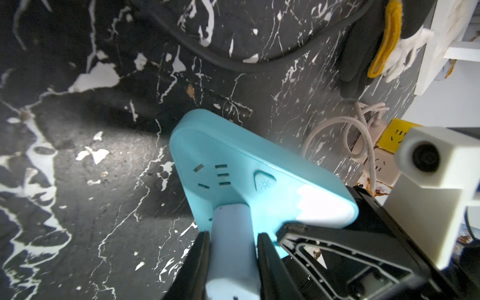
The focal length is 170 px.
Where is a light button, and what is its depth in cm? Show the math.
Pixel: (264, 182)
Edge pixels: (255, 184), (271, 175)
Size in the image = sqrt((271 - 255)^2 + (184 - 175)^2) = 18 px
Real size: about 1.1 cm
Distance from the camera = focal length * real size / size in the image = 170 * 1.1 / 18 = 10.4 cm
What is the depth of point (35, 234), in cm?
10.1
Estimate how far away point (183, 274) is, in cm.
6.5
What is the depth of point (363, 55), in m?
0.18
